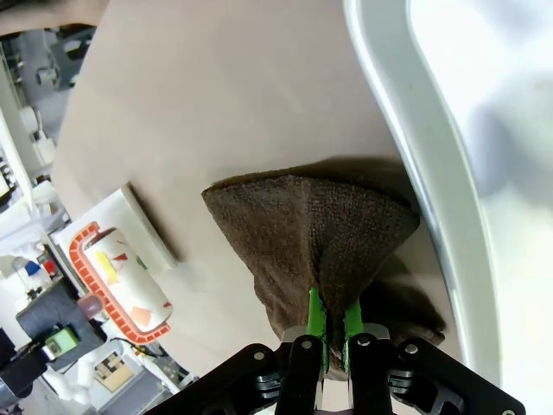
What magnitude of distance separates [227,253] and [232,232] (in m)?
0.064

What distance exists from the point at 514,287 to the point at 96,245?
318 mm

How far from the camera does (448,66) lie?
0.313 ft

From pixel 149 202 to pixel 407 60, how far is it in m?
0.275

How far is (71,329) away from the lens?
0.254 meters

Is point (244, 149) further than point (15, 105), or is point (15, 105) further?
point (15, 105)

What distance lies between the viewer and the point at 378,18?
88 millimetres

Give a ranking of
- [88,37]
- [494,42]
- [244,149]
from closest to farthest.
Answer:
[494,42] → [244,149] → [88,37]

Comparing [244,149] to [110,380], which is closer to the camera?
[244,149]

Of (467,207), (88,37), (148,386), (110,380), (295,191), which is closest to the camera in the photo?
(467,207)

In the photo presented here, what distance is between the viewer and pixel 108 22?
7.75 inches

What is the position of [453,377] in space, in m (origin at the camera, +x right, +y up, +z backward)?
(0.053, -0.047, -0.073)

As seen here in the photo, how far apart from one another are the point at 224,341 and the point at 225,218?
0.255 metres

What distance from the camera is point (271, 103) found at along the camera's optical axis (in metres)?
0.155

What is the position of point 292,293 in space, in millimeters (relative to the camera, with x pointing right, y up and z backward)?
(13, -47, -191)

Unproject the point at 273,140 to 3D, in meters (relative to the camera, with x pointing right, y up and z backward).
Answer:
(0.001, 0.041, -0.167)

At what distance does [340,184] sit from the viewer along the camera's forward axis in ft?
0.438

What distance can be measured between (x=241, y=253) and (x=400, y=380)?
5.37 inches

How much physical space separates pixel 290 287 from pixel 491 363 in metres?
0.133

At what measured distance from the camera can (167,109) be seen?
0.209 metres

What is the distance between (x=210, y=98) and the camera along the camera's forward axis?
0.586 feet

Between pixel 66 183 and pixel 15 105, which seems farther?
pixel 15 105

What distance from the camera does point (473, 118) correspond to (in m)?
0.100
